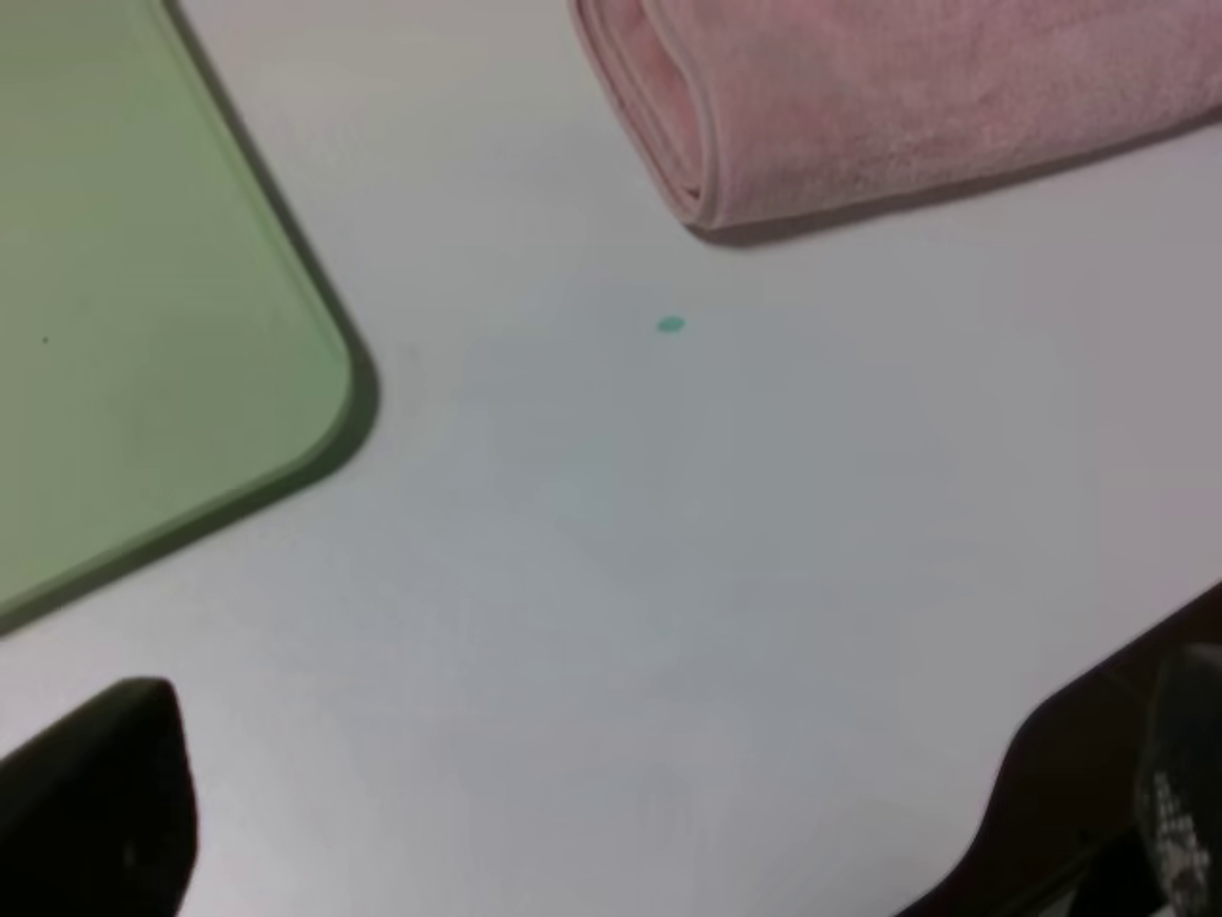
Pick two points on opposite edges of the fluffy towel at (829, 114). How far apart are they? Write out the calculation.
Physical size ≈ 20.6 cm
Edges: (619, 114), (1201, 114)
Size in pixels = 1201 - 619 = 582 px
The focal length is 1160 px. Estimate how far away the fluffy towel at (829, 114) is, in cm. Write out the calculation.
Depth = focal length × physical size / size in pixels = 1160 × 20.6 / 582 = 41.1 cm
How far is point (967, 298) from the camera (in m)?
0.389
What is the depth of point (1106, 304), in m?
0.387
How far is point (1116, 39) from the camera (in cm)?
41.2
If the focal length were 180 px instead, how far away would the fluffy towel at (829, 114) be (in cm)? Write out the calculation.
Depth = focal length × physical size / size in pixels = 180 × 20.6 / 582 = 6.4 cm
